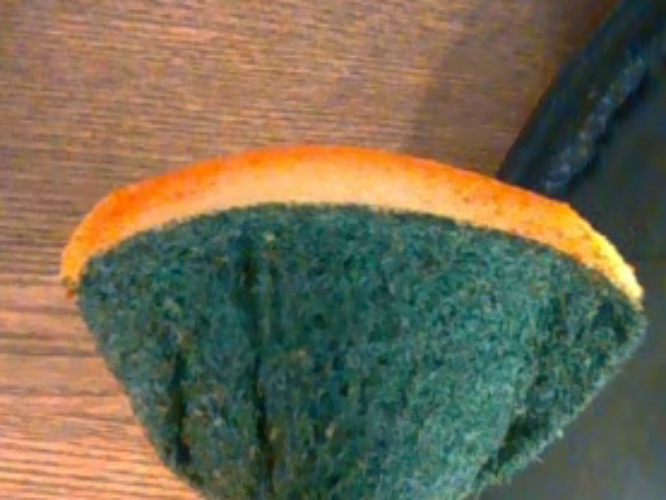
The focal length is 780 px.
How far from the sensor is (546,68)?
20.3 centimetres

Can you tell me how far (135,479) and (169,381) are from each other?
0.137 m

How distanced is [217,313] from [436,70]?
0.145m

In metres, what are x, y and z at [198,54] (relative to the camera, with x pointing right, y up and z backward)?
(-0.033, 0.048, -0.192)

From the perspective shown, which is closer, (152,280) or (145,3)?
(152,280)

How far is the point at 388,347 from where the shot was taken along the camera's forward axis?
6.8cm

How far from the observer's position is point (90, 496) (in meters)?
0.194

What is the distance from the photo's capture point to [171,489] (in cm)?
19.6

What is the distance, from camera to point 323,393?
0.069 meters

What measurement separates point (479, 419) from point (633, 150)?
0.146 metres

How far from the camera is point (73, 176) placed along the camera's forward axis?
0.190 metres

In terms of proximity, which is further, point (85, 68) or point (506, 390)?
point (85, 68)

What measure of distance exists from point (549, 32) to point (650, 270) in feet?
0.218

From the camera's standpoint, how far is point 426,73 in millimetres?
199

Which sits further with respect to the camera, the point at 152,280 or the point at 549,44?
the point at 549,44

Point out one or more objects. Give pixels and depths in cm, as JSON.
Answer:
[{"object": "sponge", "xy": [349, 368], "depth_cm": 6.8}]

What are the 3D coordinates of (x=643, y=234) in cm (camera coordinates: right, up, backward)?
(7.9, 0.4, -19.8)

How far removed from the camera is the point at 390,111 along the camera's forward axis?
19.8 cm
